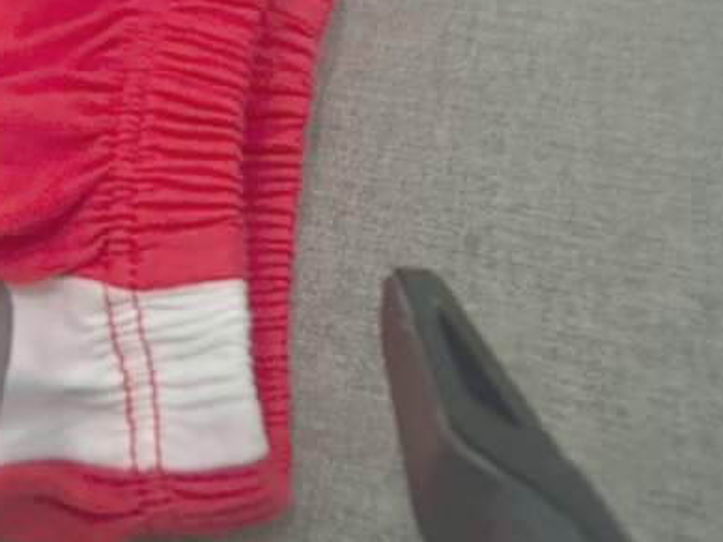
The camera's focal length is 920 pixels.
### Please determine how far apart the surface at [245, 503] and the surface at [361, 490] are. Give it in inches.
approximately 0.6 inches

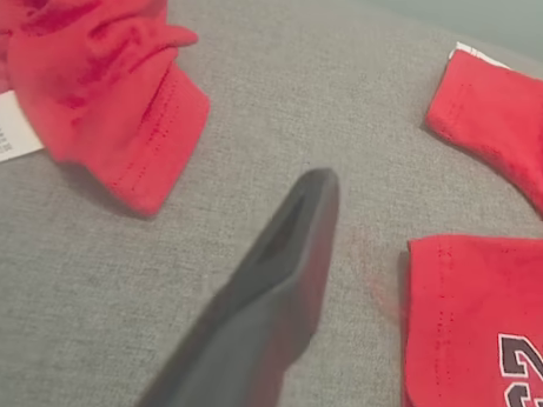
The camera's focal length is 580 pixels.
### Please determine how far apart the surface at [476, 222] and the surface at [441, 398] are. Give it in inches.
approximately 3.6 inches

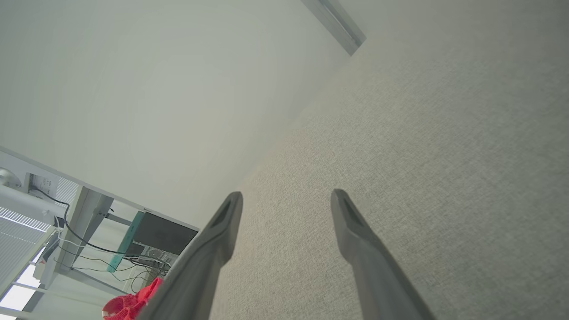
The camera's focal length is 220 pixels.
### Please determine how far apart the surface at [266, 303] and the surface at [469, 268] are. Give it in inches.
approximately 7.4 inches

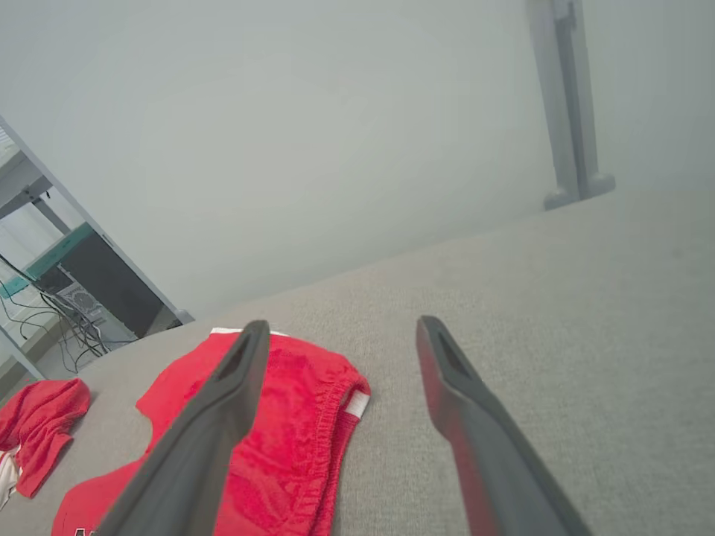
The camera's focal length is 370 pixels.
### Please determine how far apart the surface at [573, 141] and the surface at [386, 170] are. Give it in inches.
approximately 11.7 inches

